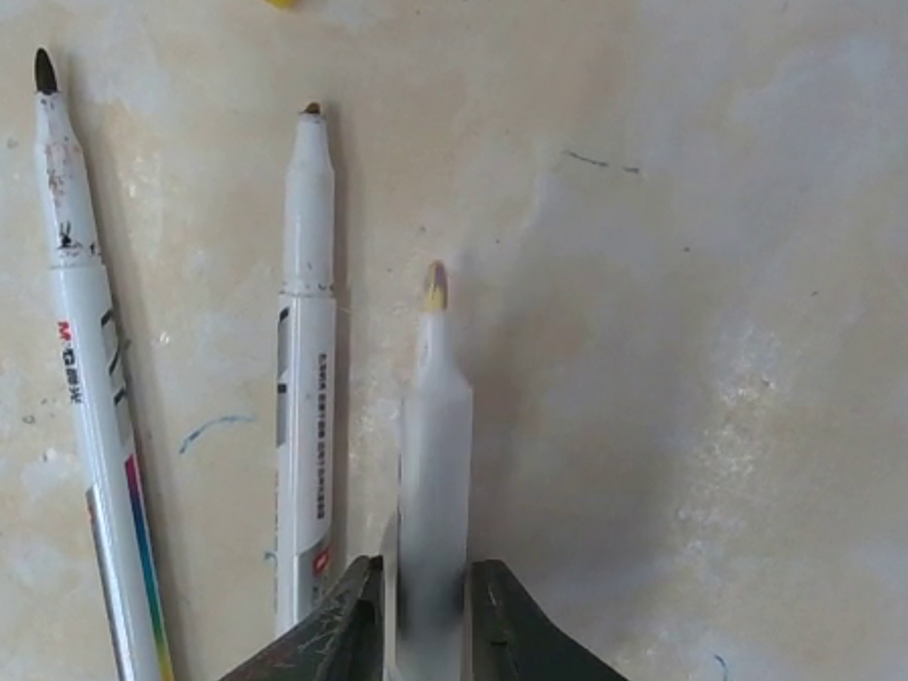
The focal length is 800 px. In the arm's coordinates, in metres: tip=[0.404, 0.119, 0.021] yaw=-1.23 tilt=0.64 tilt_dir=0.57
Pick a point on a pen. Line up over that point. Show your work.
Pen: at (80, 282)
Going straight down, the gripper lands at: (431, 568)
Error right in the image ≈ -0.064 m
Error up in the image ≈ 0.051 m
Image right, in the arm's axes = (cos(yaw), sin(yaw)) = (cos(-1.23), sin(-1.23)) = (0.334, -0.942)
Image up, in the arm's axes = (-sin(yaw), cos(yaw)) = (0.942, 0.334)
Move = error right × image right + error up × image up = -0.064 × (0.334, -0.942) + 0.051 × (0.942, 0.334) = (0.027, 0.077) m
Goal = tip + move = (0.404, 0.119) + (0.027, 0.077) = (0.431, 0.196) m
Distance to move = √(0.027² + 0.077²) = 0.082 m
Lined up to begin with (within 0.02 m)? 0.082 ≥ 0.02, so no
